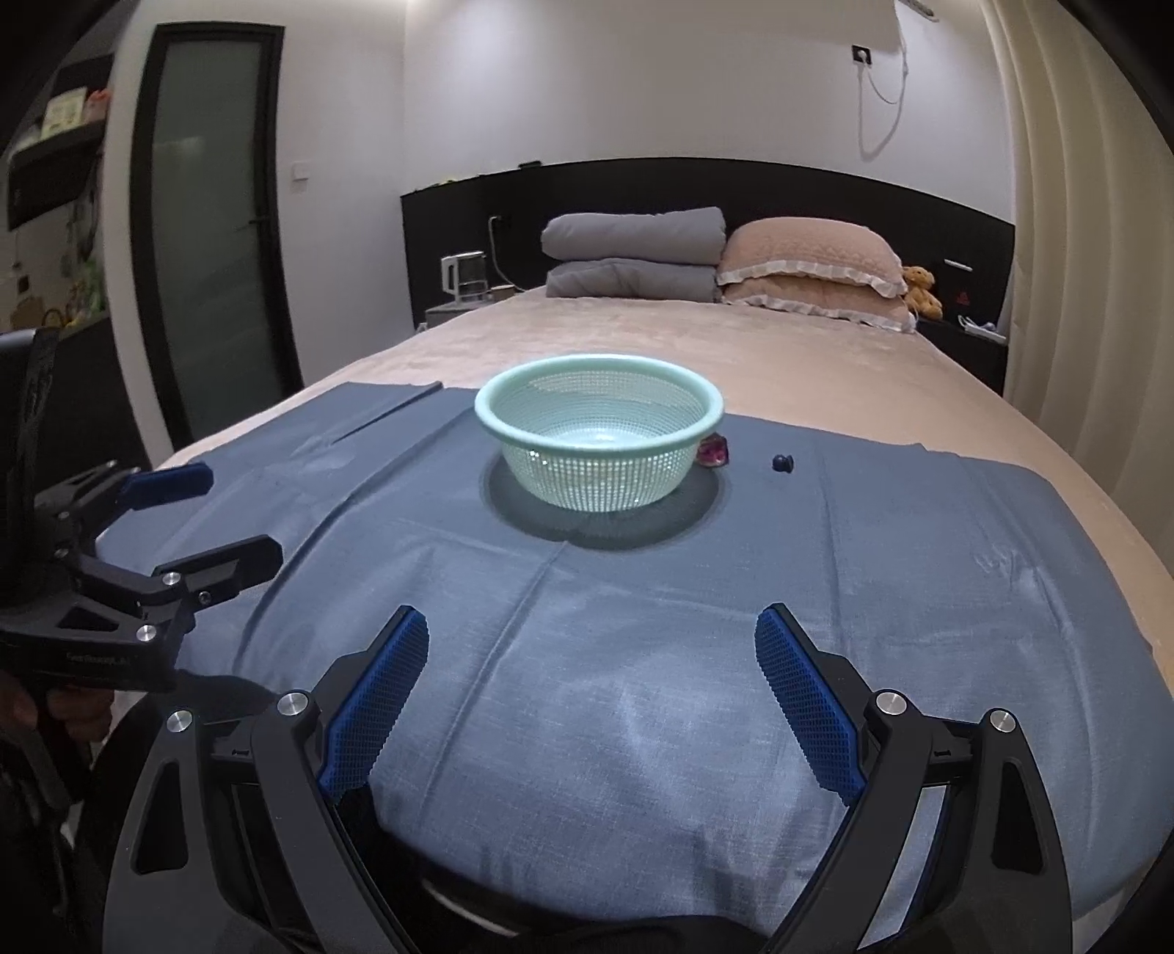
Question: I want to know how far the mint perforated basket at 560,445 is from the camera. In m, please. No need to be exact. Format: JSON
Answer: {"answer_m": 0.29}

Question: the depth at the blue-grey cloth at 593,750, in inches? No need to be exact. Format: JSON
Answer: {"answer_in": 8}

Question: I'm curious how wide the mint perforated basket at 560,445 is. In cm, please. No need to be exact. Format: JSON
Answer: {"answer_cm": 15}

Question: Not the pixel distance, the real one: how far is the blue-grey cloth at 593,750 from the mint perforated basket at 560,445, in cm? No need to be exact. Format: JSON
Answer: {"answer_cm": 19}

